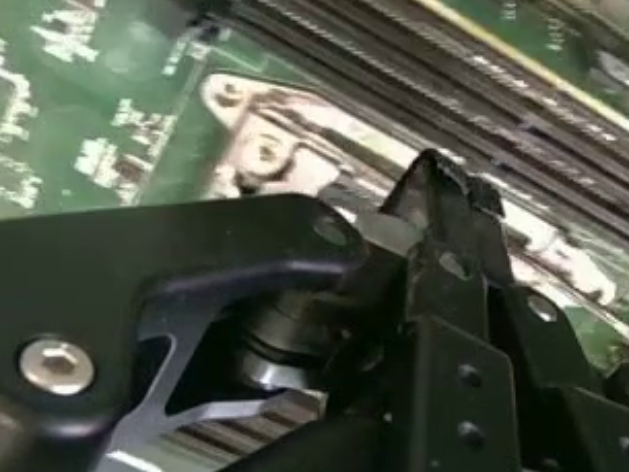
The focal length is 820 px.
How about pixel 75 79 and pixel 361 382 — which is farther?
pixel 75 79

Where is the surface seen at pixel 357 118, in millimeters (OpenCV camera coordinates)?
(9, -24, 169)

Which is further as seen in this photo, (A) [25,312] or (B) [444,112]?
(B) [444,112]

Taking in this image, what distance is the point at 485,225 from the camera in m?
0.15

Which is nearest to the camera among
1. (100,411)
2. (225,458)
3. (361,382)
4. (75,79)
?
(100,411)

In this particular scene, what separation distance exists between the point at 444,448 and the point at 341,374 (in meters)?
0.04

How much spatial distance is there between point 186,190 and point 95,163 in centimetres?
2.1

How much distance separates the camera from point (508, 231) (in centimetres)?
18.0

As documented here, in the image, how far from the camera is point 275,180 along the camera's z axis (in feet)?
0.57

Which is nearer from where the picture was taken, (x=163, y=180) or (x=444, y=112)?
(x=444, y=112)

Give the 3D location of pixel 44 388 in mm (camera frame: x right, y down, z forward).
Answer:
(-23, 13, 72)

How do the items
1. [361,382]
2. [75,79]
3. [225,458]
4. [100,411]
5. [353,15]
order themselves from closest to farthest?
1. [100,411]
2. [361,382]
3. [353,15]
4. [75,79]
5. [225,458]

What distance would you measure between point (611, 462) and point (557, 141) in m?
0.09

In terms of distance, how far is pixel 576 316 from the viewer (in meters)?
0.19

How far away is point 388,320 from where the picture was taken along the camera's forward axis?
0.372 ft

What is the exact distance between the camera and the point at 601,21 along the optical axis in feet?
0.49

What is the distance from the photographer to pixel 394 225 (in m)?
0.14

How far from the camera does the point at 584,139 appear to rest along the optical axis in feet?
0.53

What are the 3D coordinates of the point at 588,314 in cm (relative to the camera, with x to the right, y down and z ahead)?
(6.6, 1.9, 19.2)

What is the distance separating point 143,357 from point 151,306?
1.1 cm

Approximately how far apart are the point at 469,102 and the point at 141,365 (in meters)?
0.09

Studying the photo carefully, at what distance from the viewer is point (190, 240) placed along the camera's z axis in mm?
99
